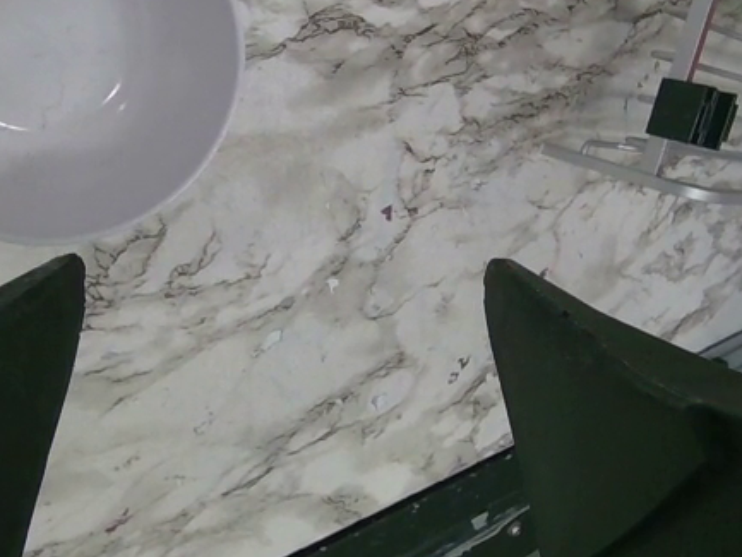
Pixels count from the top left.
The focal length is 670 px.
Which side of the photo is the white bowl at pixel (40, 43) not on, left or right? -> right
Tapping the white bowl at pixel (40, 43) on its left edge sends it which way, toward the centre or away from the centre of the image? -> toward the centre
